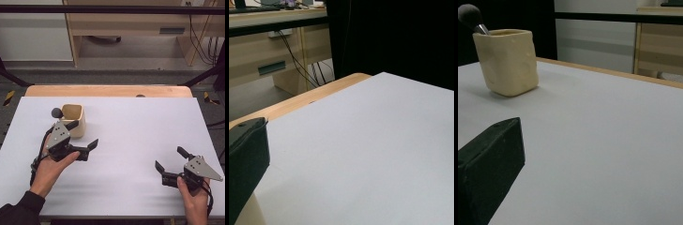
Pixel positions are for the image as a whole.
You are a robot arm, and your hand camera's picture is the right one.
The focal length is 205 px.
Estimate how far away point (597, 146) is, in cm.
24.9
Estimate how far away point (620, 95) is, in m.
0.387
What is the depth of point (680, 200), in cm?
18.2
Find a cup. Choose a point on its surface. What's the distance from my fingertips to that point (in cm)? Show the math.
Where the fingertips would meet: at (615, 124), depth ≈ 11.2 cm
Cup: at (508, 60), depth ≈ 34.6 cm
Ahead = object depth - fingertip depth = 34.6 - 11.2 = 23.4 cm
Right of the fingertips ≈ -16.4 cm
Down from the fingertips ≈ -9.5 cm
Total distance = √(ahead² + right² + down²) = √(23.4² + (-16.4)² + (-9.5)²) = 30.1 cm
